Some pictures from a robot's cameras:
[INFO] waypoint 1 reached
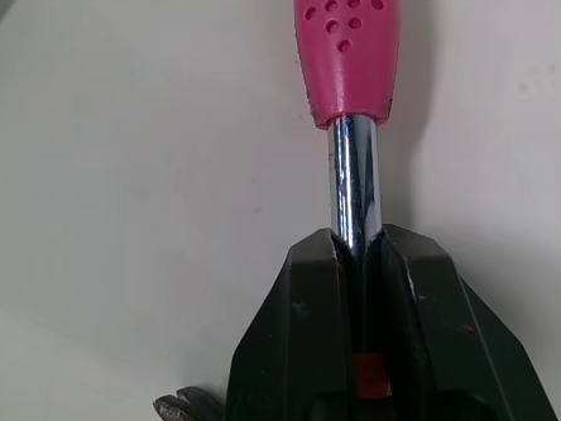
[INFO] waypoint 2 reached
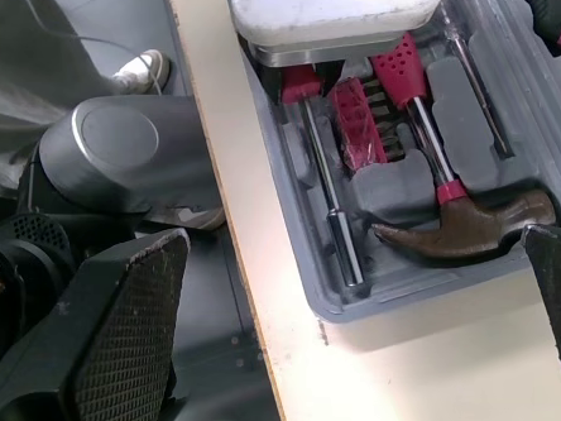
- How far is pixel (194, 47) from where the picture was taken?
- Approx. 289 mm.
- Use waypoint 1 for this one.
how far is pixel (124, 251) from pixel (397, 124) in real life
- Approx. 63 mm.
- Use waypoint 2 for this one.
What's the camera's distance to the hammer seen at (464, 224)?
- Approx. 205 mm.
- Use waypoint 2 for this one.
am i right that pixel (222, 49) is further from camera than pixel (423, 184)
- Yes.
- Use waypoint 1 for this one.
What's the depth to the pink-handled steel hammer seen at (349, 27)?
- Approx. 96 mm.
